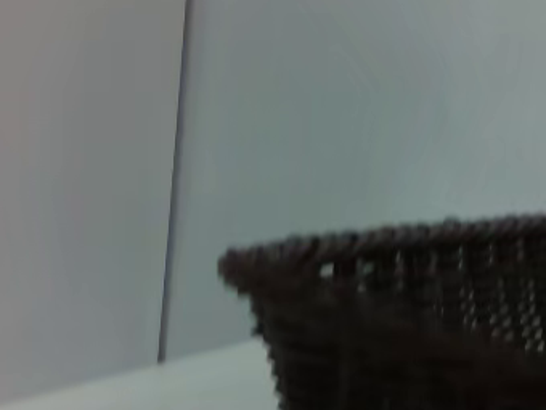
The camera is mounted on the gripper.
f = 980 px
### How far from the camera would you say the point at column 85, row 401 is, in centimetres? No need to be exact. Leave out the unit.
49

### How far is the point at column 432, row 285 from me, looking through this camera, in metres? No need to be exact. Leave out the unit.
0.44

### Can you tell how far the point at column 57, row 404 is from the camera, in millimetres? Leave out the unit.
482

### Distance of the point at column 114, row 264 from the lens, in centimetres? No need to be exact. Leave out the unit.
49

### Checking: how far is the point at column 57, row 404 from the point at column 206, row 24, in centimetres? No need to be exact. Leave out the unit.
20

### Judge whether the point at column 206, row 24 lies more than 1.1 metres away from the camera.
nope

